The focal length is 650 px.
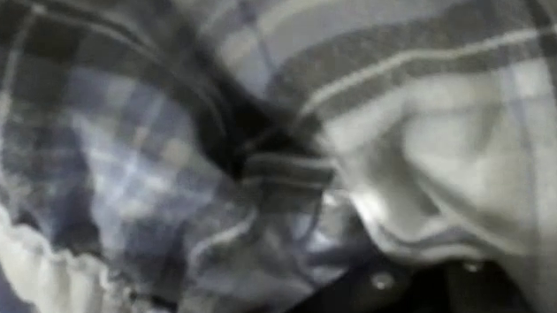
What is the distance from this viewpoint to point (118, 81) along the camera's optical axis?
0.451 ft

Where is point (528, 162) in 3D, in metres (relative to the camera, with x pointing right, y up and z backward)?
(0.045, -0.001, -0.112)

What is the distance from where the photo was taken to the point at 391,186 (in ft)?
0.393

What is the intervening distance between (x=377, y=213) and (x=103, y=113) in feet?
0.194

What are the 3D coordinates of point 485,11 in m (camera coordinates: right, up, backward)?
(0.039, 0.028, -0.120)

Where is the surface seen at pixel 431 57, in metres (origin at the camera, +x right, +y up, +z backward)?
(0.029, 0.019, -0.119)

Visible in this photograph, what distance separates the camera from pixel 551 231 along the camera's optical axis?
0.110m

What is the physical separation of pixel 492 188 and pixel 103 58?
0.268 feet

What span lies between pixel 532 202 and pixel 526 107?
0.018 meters

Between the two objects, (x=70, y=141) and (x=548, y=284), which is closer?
(x=548, y=284)

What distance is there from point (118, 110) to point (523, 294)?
0.087 meters

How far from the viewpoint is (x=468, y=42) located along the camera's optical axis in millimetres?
119

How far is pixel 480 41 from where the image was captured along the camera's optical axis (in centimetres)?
11.9

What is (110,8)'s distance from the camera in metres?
0.141

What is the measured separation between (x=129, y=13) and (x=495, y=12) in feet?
0.243

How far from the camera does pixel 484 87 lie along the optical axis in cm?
11.7

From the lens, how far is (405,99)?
119 mm

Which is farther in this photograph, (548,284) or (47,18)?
(47,18)

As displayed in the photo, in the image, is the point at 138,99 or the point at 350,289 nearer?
the point at 350,289

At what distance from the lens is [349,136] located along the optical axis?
0.121m
